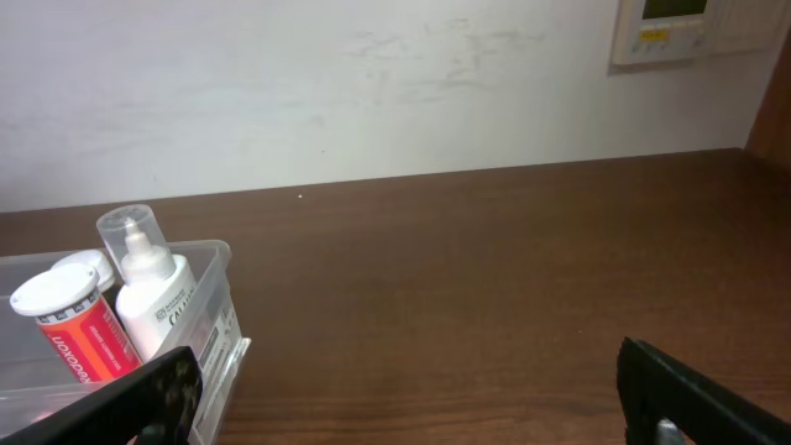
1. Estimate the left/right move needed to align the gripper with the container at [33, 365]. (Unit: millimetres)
303 left
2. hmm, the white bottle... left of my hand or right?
left
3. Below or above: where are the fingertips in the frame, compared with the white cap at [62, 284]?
below
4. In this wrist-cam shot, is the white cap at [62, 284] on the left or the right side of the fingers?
left
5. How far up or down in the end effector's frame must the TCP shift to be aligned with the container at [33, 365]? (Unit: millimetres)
178 down
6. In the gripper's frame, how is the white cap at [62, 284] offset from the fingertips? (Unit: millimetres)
165 left, then 40 down, then 94 forward
